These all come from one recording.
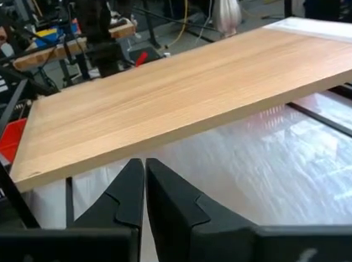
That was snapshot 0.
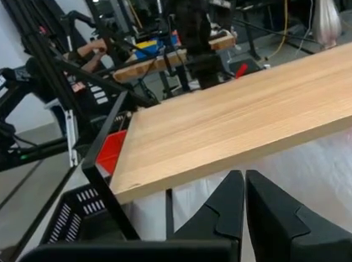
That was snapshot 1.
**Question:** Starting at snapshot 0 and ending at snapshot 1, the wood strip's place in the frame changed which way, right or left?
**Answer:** right

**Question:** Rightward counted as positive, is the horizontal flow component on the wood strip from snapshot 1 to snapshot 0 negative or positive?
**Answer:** negative

